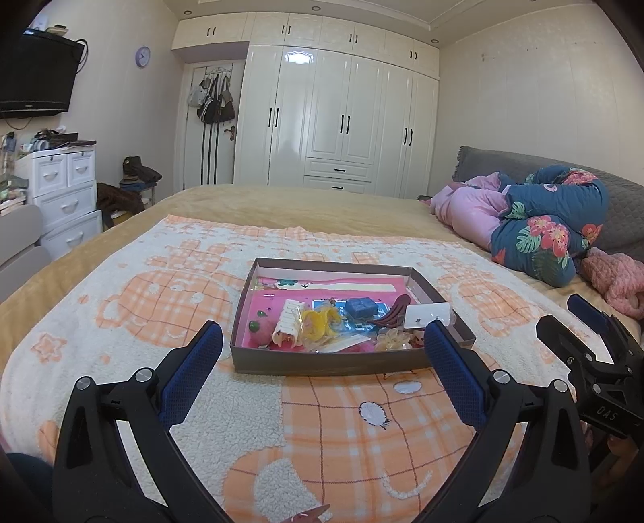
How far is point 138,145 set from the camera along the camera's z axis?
72.19 inches

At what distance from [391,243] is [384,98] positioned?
2.553 m

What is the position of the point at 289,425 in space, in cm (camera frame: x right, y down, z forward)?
(-2.9, 15.0, 18.2)

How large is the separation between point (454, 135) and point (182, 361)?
3056mm

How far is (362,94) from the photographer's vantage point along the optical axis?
238.5cm

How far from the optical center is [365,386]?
0.778 feet

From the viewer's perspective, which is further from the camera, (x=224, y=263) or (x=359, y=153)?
(x=359, y=153)

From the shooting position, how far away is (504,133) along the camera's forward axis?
5.128ft

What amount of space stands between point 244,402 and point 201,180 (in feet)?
11.087

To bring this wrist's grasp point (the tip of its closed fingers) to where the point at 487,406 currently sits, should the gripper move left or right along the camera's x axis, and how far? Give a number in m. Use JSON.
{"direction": "right", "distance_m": 0.049}

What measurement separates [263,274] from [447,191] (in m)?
1.207

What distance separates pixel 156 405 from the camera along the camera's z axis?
1.96 inches

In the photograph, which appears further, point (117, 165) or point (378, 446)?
point (117, 165)

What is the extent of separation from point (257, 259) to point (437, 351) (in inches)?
14.81

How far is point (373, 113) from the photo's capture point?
8.160ft

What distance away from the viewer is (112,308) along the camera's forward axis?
26.8cm

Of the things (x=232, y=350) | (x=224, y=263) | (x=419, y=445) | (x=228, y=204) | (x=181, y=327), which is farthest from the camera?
(x=228, y=204)

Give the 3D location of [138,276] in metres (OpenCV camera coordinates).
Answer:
(-0.333, 0.037, 0.360)

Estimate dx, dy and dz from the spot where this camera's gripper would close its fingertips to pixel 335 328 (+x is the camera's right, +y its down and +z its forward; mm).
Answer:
(18, 58, 182)

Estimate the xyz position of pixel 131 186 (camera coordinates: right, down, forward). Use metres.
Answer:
(-1.694, -0.618, 1.659)

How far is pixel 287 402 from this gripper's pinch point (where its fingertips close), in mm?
134

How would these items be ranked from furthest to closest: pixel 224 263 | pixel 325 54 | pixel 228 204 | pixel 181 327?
pixel 325 54
pixel 228 204
pixel 224 263
pixel 181 327

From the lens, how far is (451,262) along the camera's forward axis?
633mm

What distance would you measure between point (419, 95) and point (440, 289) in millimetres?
3013

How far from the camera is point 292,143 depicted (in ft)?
8.298

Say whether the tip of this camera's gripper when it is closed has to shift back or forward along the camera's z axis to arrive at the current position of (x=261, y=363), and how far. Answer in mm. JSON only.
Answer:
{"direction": "forward", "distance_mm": 102}

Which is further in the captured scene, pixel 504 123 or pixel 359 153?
pixel 359 153
